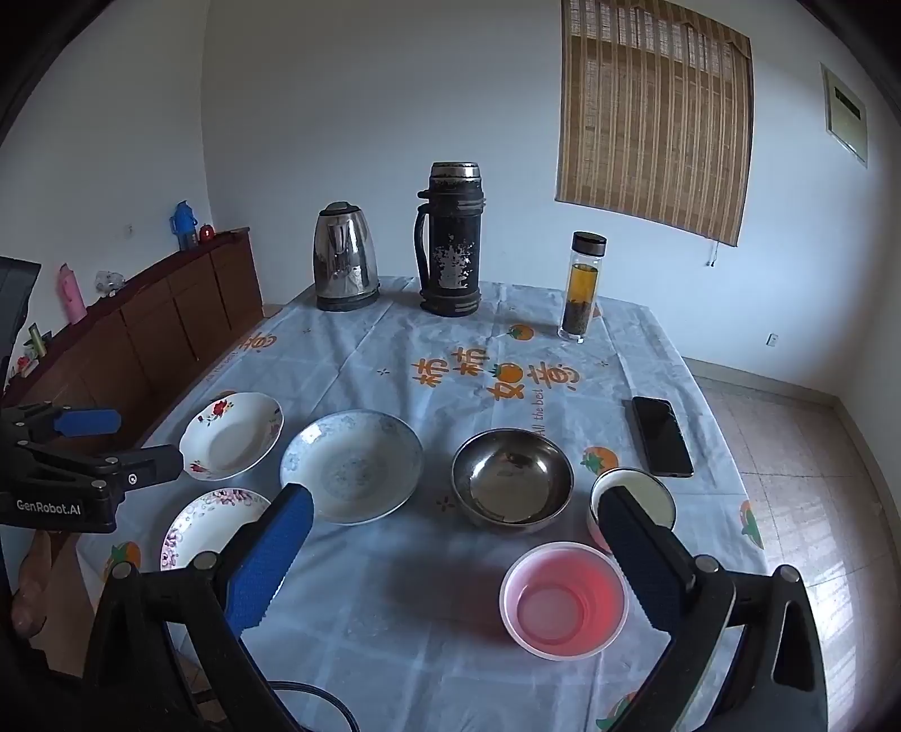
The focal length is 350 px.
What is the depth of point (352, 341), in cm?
66.5
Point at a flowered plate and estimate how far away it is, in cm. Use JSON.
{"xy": [239, 428], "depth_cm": 45.6}
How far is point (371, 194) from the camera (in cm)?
184.9
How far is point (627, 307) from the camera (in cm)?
86.5
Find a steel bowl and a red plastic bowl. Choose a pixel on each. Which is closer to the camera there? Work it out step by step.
Steel bowl: at (511, 478), depth ≈ 38.2 cm
Red plastic bowl: at (564, 601), depth ≈ 28.7 cm
Depths: 28.7 < 38.2
Closer to the camera: red plastic bowl
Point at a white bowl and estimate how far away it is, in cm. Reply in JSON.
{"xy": [358, 461], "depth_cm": 42.3}
